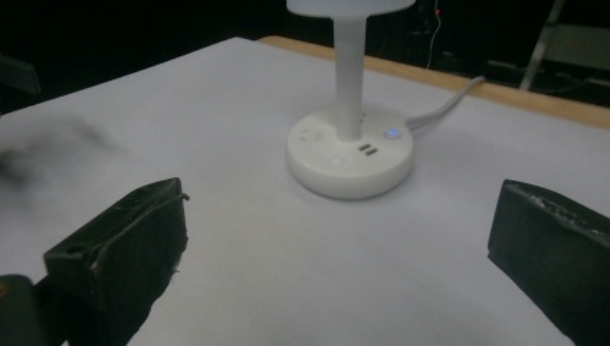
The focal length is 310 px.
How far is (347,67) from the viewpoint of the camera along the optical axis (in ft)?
0.785

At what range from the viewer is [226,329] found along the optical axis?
188 millimetres

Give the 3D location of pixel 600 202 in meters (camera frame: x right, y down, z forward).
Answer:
(0.233, 0.023, 0.244)

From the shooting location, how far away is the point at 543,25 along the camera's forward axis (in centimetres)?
140.3

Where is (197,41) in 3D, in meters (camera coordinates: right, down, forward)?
(-0.236, -0.290, 0.688)

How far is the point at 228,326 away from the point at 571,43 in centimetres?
168.6

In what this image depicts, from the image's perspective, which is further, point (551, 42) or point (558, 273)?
point (551, 42)

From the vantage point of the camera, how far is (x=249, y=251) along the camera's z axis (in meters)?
0.232

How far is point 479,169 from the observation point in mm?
285

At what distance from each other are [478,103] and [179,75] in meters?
0.444

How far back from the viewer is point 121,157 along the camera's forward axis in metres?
0.338

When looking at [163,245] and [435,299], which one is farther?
[435,299]

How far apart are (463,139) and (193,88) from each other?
1.222ft

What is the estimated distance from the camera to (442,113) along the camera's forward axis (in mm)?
356

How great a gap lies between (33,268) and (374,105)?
363 millimetres

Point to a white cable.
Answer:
[448,105]

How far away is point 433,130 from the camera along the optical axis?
339 mm
